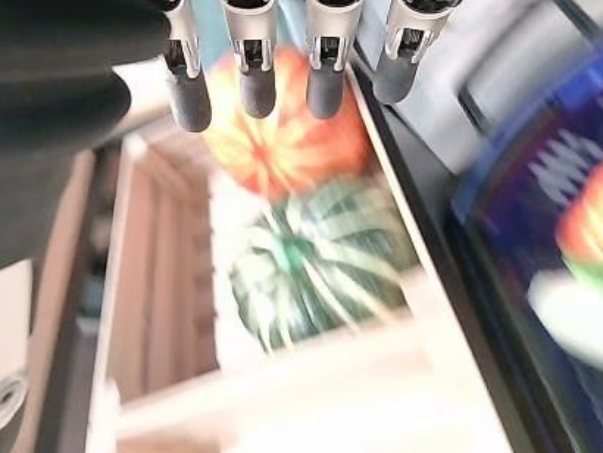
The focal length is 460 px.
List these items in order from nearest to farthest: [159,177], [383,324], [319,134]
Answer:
1. [383,324]
2. [319,134]
3. [159,177]

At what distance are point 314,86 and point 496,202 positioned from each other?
1.379 feet

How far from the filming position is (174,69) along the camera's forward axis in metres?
0.146

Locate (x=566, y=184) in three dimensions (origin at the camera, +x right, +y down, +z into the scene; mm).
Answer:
(290, -46, 520)

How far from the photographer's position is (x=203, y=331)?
696 millimetres

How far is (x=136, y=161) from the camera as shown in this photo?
0.753 meters

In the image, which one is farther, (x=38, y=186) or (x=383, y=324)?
(x=383, y=324)

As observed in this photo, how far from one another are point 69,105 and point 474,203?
537 millimetres

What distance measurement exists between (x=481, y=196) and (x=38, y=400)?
546 millimetres

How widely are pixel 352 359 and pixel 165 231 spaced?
0.425m

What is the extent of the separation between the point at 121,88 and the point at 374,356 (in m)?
0.409

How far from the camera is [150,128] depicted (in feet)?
2.546

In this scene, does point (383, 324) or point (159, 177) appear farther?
point (159, 177)

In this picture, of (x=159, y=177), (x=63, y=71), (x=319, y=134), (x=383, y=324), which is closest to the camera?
(x=63, y=71)

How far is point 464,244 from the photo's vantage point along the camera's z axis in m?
0.520

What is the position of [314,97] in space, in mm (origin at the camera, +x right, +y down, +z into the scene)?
(5, -55, 201)

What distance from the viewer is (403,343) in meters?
0.430

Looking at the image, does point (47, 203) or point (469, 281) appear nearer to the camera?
point (47, 203)

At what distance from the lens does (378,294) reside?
1.558ft

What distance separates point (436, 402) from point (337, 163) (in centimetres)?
30.3

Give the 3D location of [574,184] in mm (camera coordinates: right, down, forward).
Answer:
(296, -46, 517)

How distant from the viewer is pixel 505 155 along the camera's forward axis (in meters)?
0.525

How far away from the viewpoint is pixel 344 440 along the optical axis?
0.552 meters
